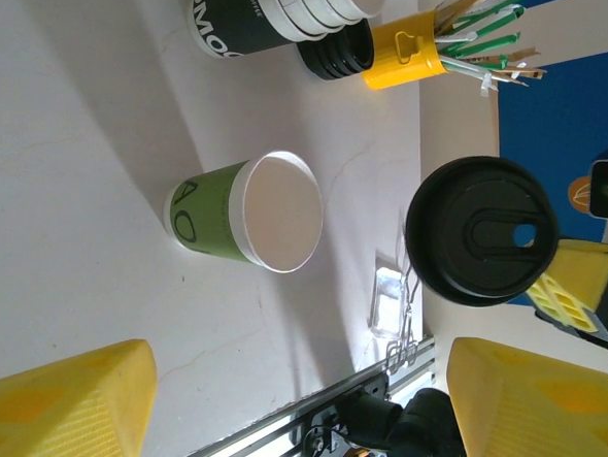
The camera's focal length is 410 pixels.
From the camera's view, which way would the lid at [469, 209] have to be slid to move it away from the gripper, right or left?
right

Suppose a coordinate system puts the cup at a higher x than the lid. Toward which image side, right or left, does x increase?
left

